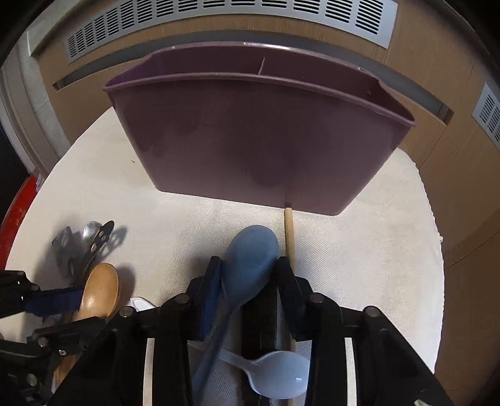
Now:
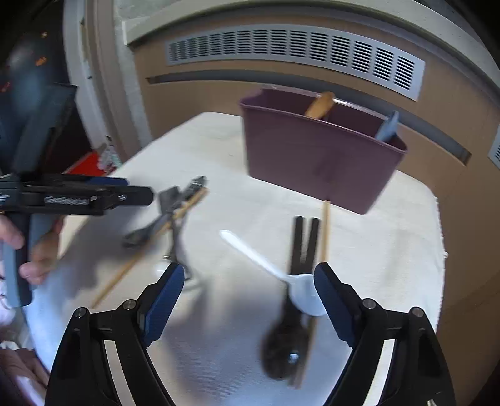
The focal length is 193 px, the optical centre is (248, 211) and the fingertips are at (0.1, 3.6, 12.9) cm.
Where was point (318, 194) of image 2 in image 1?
[269, 197]
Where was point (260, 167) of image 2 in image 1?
[168, 176]
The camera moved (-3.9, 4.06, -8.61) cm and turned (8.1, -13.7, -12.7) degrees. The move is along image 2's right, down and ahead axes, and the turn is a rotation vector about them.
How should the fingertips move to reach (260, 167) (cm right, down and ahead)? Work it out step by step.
Match in image 1: (168, 176)
Lens distortion: too large to triangulate
Depth by eye ≈ 24.0 cm
Right of the camera ≈ 1.5 cm
Down from the camera ≈ -5.7 cm
Offset = (right, down, depth) − fingertips = (1.5, -5.7, 24.0) − (0.1, 3.6, 12.9) = (1.4, -9.3, 11.1) cm
Would the fingertips close on that exact spot? no
